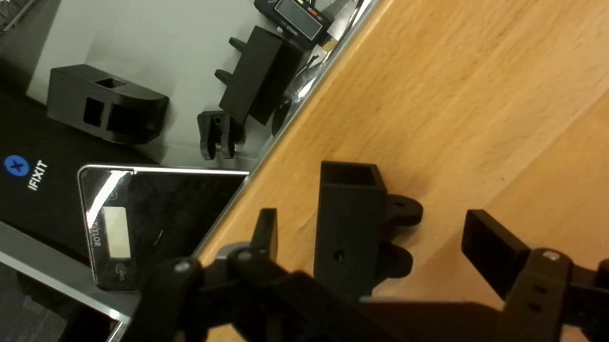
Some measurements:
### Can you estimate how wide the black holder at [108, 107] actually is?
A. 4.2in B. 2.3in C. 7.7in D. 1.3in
B.

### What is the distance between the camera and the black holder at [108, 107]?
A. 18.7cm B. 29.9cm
B.

